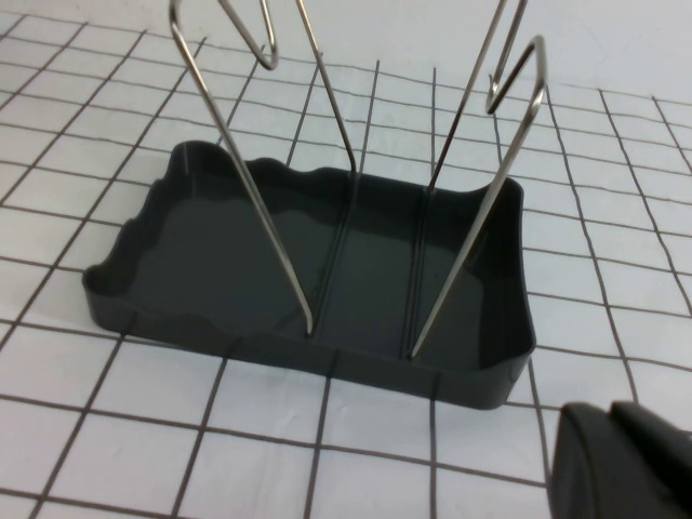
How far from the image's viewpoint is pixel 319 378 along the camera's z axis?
0.326m

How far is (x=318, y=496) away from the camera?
0.924 ft

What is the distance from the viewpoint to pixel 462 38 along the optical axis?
0.566m

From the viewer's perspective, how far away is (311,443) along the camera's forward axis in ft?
0.983

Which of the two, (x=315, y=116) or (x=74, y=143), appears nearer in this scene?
(x=74, y=143)

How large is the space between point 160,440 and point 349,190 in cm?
20.7

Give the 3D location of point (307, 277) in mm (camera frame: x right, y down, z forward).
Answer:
(-21, 2, 378)

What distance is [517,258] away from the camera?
389mm

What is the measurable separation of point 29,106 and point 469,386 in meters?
0.358

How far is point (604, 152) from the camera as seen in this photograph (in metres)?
0.533

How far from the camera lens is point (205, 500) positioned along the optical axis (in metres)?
0.274

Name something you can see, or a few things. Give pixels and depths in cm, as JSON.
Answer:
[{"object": "rack", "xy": [261, 261], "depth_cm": 38.2}]

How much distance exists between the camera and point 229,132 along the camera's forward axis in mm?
466

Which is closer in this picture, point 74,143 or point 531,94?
point 74,143

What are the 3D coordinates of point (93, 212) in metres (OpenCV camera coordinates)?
(-0.149, -0.036, 0.392)

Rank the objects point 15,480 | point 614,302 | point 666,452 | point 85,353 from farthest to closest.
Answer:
point 614,302 → point 85,353 → point 15,480 → point 666,452

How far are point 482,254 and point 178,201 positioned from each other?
0.192m

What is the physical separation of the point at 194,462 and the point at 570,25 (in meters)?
0.490
